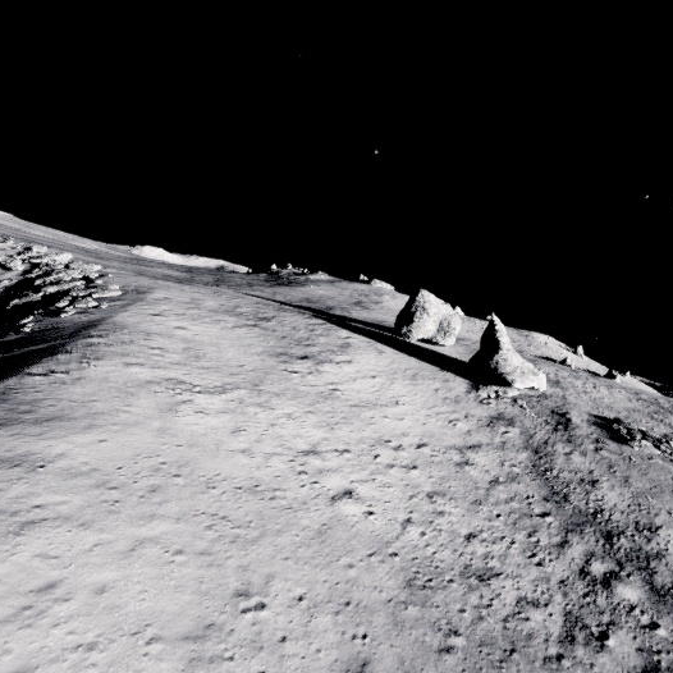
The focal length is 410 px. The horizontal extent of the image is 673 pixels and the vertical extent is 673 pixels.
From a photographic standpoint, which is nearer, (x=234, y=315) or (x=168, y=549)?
(x=168, y=549)

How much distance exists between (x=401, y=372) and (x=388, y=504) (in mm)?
18475

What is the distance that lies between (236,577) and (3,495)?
7092 mm

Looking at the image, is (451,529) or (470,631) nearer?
(470,631)

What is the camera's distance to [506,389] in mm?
37445

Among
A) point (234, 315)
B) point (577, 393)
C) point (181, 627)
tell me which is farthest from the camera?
point (577, 393)

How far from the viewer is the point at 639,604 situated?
17450mm

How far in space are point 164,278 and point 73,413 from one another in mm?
41703

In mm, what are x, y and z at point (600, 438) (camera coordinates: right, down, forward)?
(19948, 7653, 32248)

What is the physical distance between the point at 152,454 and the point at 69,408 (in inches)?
167

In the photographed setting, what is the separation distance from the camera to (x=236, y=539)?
45.6 ft

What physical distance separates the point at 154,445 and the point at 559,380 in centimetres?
4367

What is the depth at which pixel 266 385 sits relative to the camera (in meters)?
26.3

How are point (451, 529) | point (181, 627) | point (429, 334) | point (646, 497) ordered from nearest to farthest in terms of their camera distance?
point (181, 627), point (451, 529), point (646, 497), point (429, 334)

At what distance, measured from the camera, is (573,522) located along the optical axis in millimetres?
21975

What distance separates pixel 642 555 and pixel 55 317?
3750 centimetres

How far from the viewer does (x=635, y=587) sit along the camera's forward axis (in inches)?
723

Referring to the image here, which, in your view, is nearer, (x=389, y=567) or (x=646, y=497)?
(x=389, y=567)

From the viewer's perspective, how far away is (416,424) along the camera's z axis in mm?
28272

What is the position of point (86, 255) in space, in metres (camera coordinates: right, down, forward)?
(-40.66, -13.17, 64.37)

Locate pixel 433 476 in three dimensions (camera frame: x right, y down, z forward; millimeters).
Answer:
(5195, 7559, 22826)

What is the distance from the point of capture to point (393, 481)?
69.2 ft

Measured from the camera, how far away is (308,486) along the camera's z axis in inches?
725
